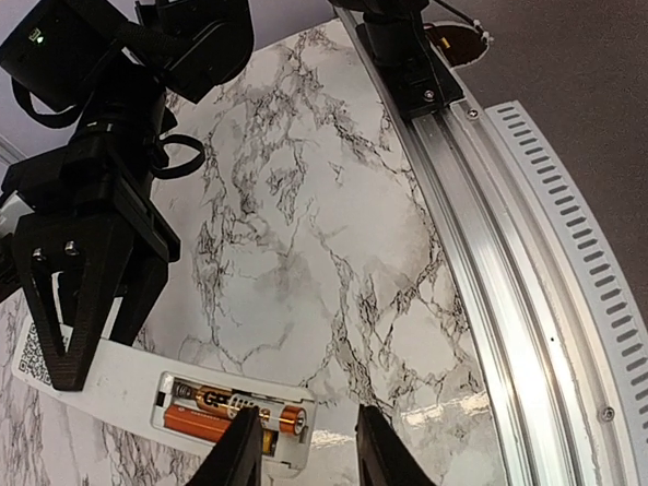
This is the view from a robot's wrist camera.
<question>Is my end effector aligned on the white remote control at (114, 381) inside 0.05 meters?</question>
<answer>No</answer>
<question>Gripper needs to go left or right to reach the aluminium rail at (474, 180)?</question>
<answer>The aluminium rail at (474, 180) lies to the gripper's right.</answer>
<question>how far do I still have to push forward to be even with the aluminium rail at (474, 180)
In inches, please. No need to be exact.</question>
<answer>The gripper's remaining advance to be level with the aluminium rail at (474, 180) is 8 inches.</answer>
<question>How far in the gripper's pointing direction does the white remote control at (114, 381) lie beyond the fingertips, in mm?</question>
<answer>Moving straight along its axis, the tool tip reaches the level of the white remote control at (114, 381) after 30 millimeters.</answer>
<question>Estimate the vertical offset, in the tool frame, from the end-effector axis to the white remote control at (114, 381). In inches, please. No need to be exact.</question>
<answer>In the gripper's own frame, the vertical correction needed to align with the white remote control at (114, 381) is 1 inch down.</answer>
